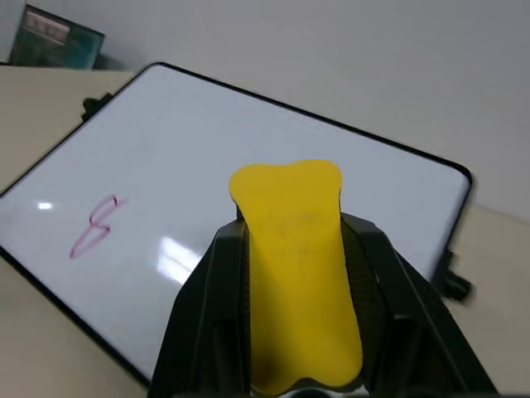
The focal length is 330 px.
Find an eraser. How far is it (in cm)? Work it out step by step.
Location: (297, 266)
Opposite edges: (284, 164), (308, 377)
Apparent size = sqrt((308 - 284)**2 + (377 - 164)**2) = 214 px
Actual size ~ 6.2 cm
Distance from the camera = focal length * actual size / apparent size = 330 * 6.2 / 214 = 9.6 cm
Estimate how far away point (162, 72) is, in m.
0.294
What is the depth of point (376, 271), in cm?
6.9
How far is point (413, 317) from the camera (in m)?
0.061
